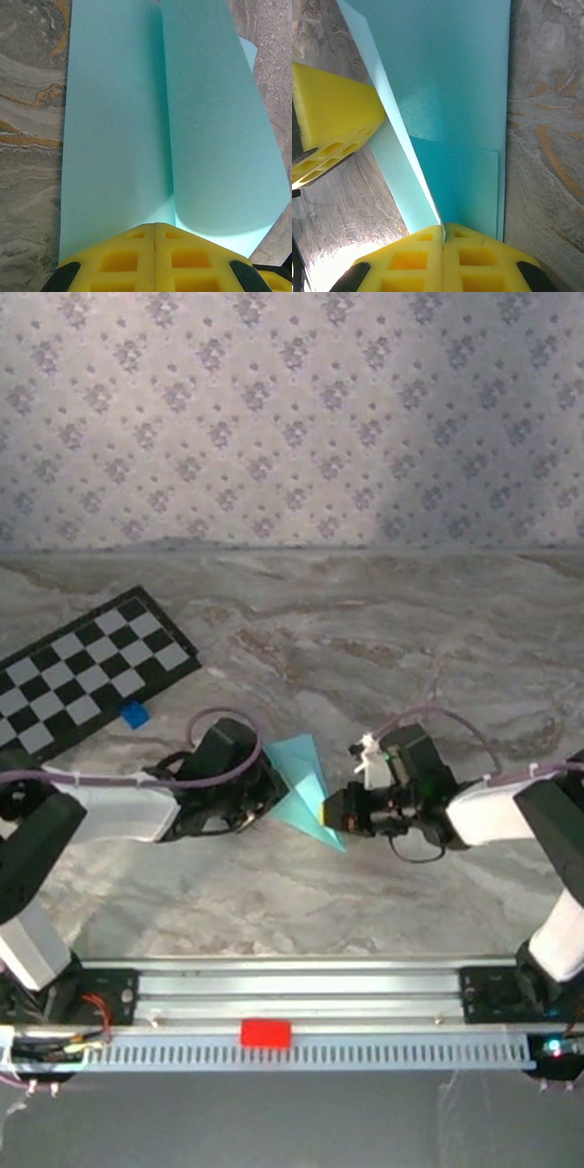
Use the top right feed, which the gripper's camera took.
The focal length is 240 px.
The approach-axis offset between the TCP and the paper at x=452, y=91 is 0.014 meters.
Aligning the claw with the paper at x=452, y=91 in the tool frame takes 0.003 meters right and 0.054 meters up.
